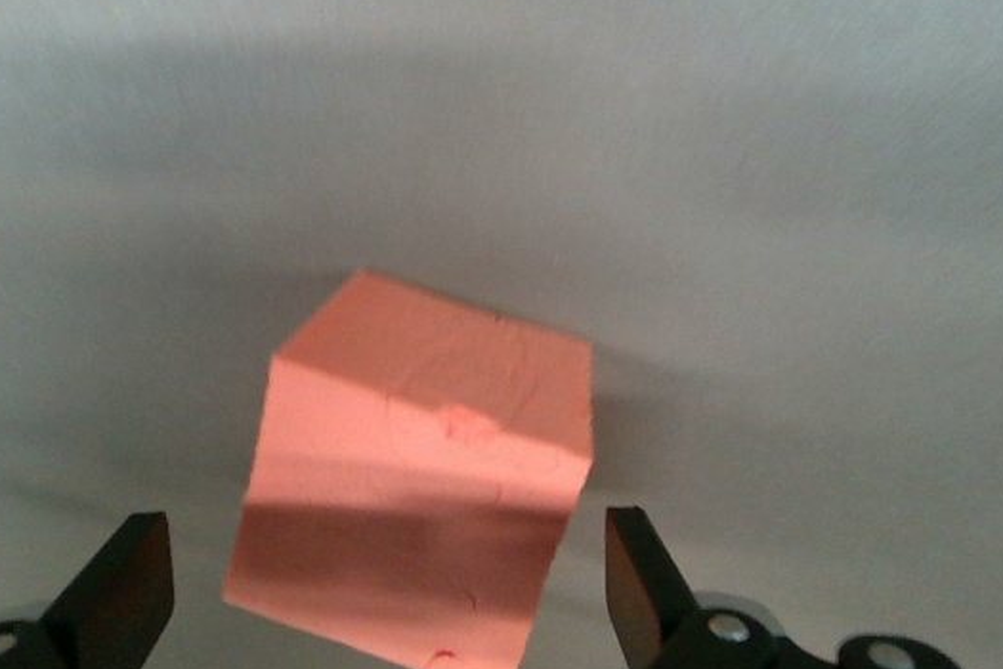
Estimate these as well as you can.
Measure the width of the orange block near column 423, row 452 from the image.

Around 6.0 cm.

Report the depth value at the orange block near column 423, row 452.

Around 13.8 cm.

